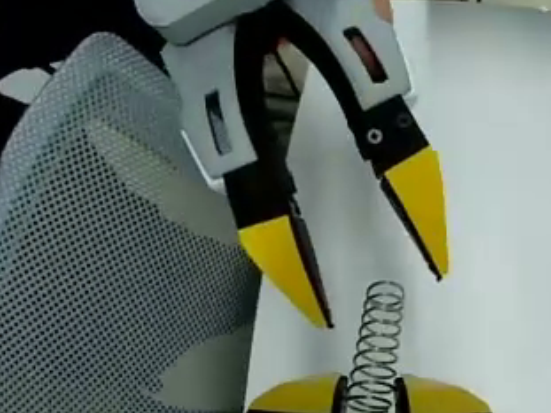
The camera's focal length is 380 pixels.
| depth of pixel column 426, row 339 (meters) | 0.21 |
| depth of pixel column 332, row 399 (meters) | 0.09 |
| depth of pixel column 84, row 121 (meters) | 0.19 |
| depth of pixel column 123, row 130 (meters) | 0.21 |
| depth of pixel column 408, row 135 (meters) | 0.13 |
